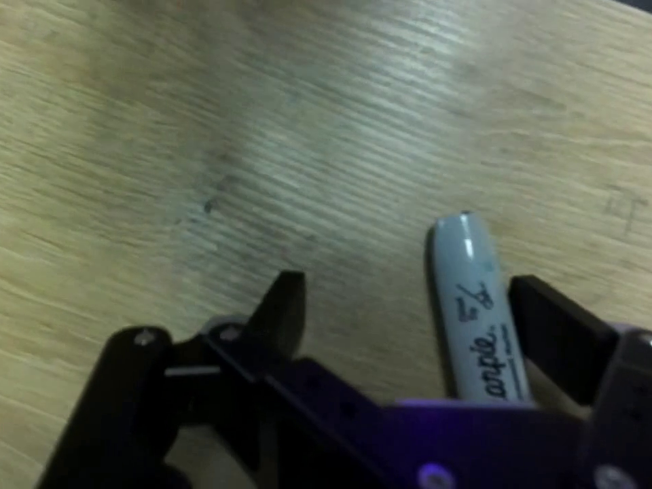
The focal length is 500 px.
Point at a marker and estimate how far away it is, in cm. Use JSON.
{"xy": [484, 352], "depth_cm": 14.8}
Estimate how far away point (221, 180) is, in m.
0.17
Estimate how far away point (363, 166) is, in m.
0.17
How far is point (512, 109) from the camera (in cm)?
17.3
